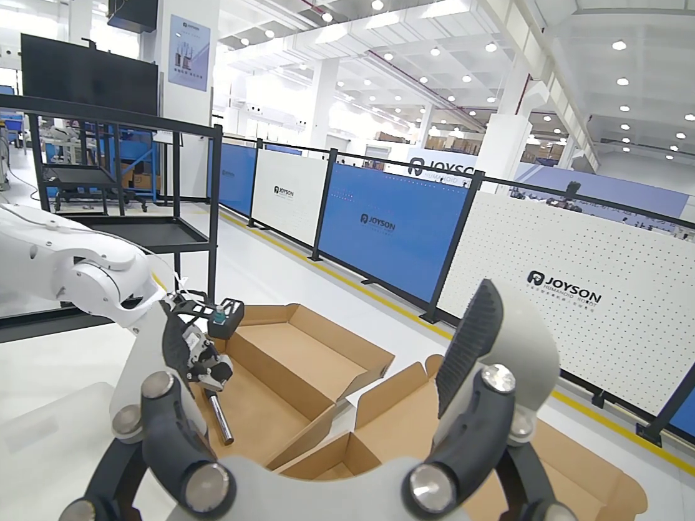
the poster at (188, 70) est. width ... 0.33 m
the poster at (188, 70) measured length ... 0.55 m
